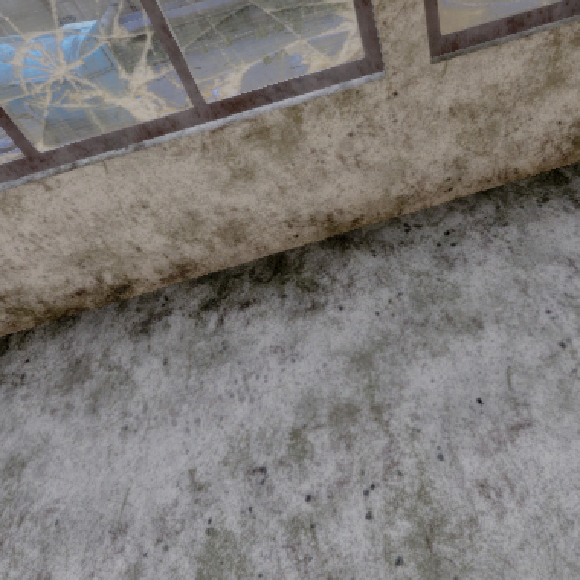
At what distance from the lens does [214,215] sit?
2432 millimetres

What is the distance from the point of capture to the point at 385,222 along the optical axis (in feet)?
8.36

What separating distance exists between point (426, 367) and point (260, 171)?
3.74 feet

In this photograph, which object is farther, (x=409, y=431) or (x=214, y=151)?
(x=214, y=151)

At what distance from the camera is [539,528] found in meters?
1.53

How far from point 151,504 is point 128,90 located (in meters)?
14.4

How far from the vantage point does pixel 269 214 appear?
2.45 m

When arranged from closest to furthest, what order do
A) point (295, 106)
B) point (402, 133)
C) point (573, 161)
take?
1. point (295, 106)
2. point (402, 133)
3. point (573, 161)

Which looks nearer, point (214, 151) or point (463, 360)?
point (463, 360)

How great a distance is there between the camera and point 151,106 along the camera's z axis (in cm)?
1497

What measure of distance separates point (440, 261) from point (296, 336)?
760 millimetres

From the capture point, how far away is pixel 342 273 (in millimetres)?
2421

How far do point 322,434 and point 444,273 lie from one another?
89cm

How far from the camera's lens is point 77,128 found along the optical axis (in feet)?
51.6

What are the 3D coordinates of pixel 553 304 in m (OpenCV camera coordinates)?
(1.11, 0.06, 1.94)

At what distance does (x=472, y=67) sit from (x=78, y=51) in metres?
13.3

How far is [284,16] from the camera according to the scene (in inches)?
688

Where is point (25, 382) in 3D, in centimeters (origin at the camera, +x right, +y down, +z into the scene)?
(-122, 41, 265)

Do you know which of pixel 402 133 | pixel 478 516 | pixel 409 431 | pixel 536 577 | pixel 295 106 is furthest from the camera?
pixel 402 133

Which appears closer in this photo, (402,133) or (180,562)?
(180,562)

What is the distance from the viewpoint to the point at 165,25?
178 centimetres

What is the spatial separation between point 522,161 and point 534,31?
68 cm

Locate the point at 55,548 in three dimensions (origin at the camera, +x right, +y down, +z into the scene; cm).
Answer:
(-81, 90, 206)
